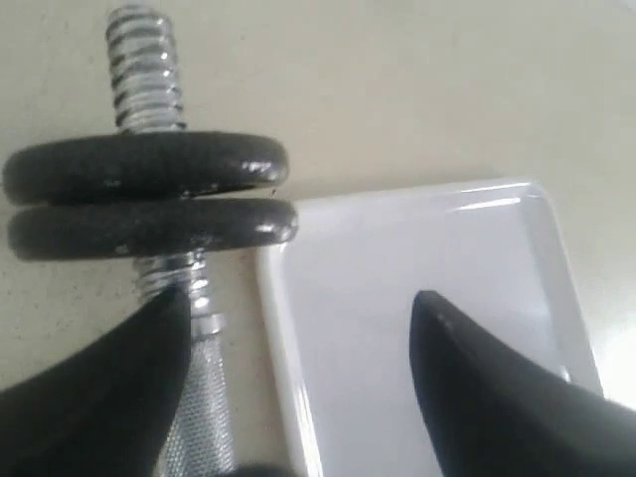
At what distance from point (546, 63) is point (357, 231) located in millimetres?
292

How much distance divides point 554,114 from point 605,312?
0.172m

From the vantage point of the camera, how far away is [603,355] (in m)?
0.378

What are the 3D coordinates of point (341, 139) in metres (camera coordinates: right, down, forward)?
(0.015, -0.046, 0.293)

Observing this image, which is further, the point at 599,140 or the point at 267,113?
the point at 599,140

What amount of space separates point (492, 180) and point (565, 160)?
10.9 cm

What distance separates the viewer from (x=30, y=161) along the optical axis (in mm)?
121

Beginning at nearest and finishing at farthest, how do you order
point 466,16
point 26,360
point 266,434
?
point 26,360, point 266,434, point 466,16

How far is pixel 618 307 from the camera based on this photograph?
16.13 inches

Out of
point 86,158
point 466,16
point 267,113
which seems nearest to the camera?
point 86,158

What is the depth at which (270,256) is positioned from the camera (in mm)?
247

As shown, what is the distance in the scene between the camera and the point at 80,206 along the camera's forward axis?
0.127 meters

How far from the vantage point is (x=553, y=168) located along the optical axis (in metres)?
0.412

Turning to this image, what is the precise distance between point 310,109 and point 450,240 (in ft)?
0.413

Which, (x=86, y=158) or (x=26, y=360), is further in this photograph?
(x=26, y=360)

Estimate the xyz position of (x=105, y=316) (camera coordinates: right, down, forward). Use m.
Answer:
(-0.085, 0.041, 0.200)

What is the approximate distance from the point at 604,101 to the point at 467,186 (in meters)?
0.254

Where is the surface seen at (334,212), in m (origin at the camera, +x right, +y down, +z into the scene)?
(0.010, -0.002, 0.276)

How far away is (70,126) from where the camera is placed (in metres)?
0.210

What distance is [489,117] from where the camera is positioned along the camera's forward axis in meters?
0.381

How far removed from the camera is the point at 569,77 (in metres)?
0.469

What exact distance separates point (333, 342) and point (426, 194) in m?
0.122

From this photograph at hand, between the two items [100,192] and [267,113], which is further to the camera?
[267,113]
